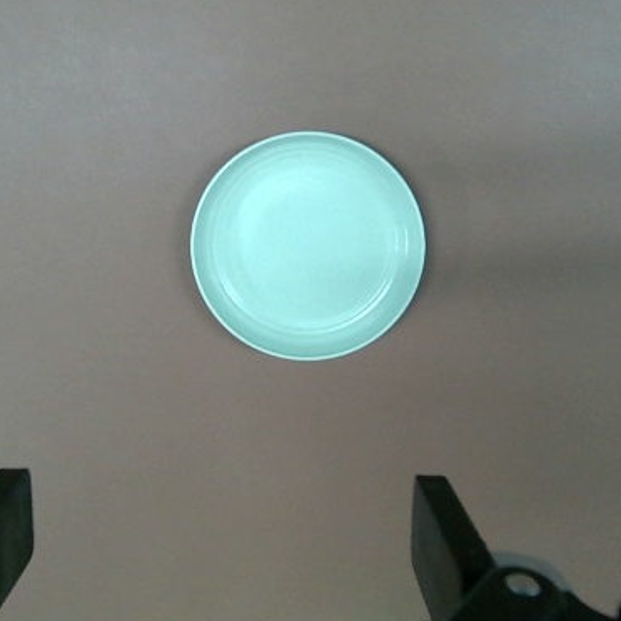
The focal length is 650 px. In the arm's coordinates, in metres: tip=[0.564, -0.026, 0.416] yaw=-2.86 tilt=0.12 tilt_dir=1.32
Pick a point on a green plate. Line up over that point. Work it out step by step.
Green plate: at (309, 234)
Spot straight below the gripper: (280, 244)
Error right in the image ≈ 0.027 m
Error up in the image ≈ 0.009 m
Image right, in the arm's axes = (cos(yaw), sin(yaw)) = (cos(-2.86), sin(-2.86)) = (-0.961, -0.278)
Image up, in the arm's axes = (-sin(yaw), cos(yaw)) = (0.278, -0.961)
Move = error right * image right + error up * image up = 0.027 * (-0.961, -0.278) + 0.009 * (0.278, -0.961) = (-0.023, -0.016) m
New position = tip + move = (0.564, -0.026) + (-0.023, -0.016) = (0.541, -0.042) m
Distance to move = sqrt((-0.023)^2 + (-0.016)^2) = 0.028 m
Lined up before moving (within 0.02 m)? 0.028 >= 0.02, so no
